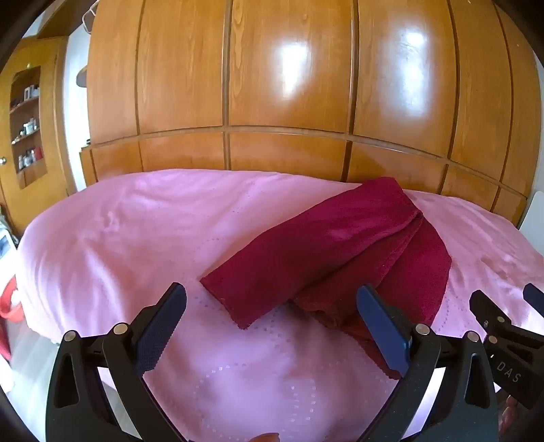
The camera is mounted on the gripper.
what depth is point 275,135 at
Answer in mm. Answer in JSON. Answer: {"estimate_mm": 544}
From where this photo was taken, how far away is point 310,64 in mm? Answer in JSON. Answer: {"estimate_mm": 419}
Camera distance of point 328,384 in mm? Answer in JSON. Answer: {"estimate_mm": 142}
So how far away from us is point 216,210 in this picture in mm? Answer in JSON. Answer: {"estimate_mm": 389}
